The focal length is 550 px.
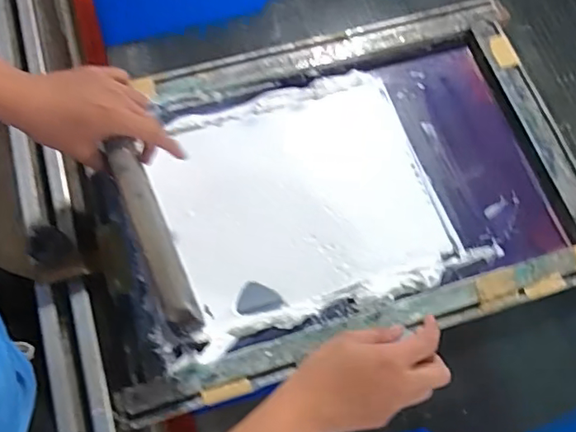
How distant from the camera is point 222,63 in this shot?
726mm

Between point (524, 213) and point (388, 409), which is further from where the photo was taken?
point (524, 213)

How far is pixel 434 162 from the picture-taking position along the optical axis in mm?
687

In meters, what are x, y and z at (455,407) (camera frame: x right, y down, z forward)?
(0.176, 0.201, 0.557)

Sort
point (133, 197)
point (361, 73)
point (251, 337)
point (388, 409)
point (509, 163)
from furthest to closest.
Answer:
point (361, 73) → point (509, 163) → point (251, 337) → point (133, 197) → point (388, 409)

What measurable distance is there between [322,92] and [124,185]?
0.309 metres

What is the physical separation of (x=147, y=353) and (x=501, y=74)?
55.1cm

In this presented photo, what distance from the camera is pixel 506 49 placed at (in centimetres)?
71.8

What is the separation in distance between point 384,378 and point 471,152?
354 mm

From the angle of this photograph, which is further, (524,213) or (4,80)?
(524,213)

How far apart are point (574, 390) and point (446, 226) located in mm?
224

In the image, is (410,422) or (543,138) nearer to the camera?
(410,422)

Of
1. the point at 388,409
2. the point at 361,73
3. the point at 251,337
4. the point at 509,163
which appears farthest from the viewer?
the point at 361,73

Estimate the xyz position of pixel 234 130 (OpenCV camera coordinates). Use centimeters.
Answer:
(-6.8, -11.0, 71.7)

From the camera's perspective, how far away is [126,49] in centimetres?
76.5

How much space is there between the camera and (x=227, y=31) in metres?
0.815

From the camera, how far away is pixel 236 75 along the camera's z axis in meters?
0.719

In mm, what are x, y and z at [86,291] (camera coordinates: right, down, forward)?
(-216, 82, 600)

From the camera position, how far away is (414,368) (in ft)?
1.529

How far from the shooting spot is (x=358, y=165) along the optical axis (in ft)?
2.242

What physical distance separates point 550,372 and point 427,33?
46.3 centimetres

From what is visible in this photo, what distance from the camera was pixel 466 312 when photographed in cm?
57.6

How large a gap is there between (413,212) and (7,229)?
1383mm
